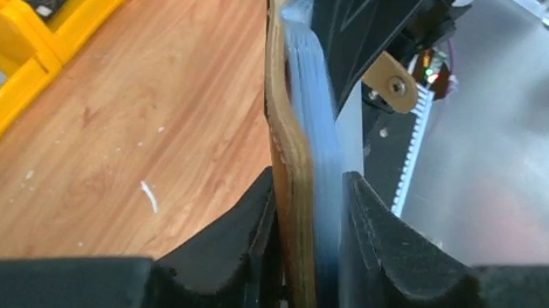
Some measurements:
40 cm forward along the gripper axis — would that still leave it short of the yellow bins @ (13, 116)? Yes or no?
No.

Could you tell me how far to the left or right the yellow bins @ (13, 116) is from the fingers? Reply in plain English.
My estimate is 27.0 cm left.

